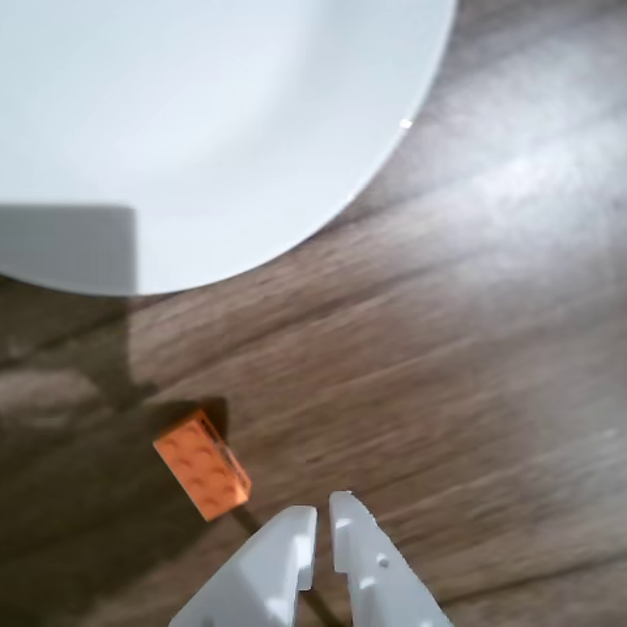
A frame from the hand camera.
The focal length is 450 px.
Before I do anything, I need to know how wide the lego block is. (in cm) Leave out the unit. 2.1
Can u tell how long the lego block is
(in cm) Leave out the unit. 3.6
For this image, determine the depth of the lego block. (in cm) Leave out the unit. 15.7
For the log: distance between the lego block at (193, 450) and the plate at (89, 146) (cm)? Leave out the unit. 10.8
